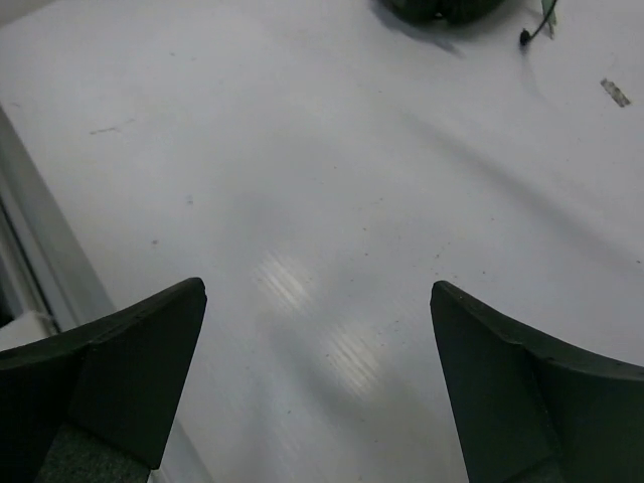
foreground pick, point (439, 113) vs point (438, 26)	point (439, 113)
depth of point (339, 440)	8 inches
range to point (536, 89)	12 inches
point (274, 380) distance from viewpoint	9 inches
